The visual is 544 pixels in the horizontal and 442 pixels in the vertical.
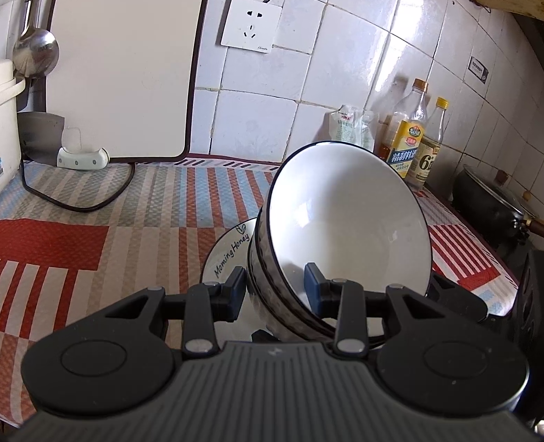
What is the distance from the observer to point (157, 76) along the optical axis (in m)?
0.32

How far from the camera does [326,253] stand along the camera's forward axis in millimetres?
176

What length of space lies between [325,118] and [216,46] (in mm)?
257

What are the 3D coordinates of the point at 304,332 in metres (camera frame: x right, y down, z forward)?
(0.015, 0.053, 0.115)

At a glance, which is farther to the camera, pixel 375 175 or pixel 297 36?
pixel 297 36

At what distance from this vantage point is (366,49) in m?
0.40

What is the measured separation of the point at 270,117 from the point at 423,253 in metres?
0.39

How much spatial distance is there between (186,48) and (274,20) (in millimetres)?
153

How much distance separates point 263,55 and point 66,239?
407 mm

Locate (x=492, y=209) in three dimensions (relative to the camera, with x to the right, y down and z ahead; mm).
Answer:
(569, -23, 486)

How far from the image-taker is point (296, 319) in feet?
0.37

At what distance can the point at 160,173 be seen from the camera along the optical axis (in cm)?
38.1

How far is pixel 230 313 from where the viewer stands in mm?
103

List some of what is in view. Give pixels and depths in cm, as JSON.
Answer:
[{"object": "glossy wall tiles", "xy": [385, 62], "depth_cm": 42.7}, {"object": "plate", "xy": [228, 246], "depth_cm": 21.8}]

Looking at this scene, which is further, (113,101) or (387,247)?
(113,101)

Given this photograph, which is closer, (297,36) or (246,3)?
(246,3)

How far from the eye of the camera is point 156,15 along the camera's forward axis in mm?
264

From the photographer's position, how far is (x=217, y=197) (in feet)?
1.20
